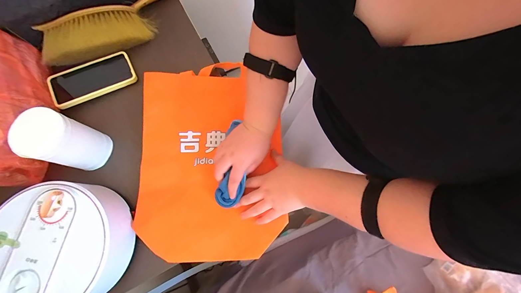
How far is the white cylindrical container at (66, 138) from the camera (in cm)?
40.8
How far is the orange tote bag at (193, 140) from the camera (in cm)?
43.7
